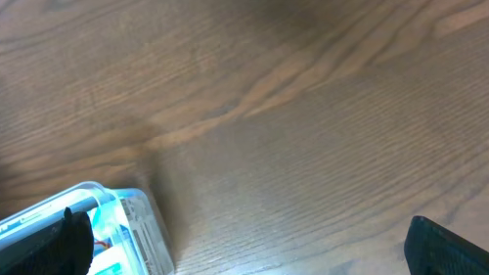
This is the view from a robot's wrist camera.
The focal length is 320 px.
**Question:** Advance the TCP 10 cm along its approach direction: would it remain short of the container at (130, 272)? (yes/no)
**Answer:** Yes

**Question:** Move the jaws to point at the container: how far each way?
**Answer:** Left 11.0 cm, then down 17.5 cm

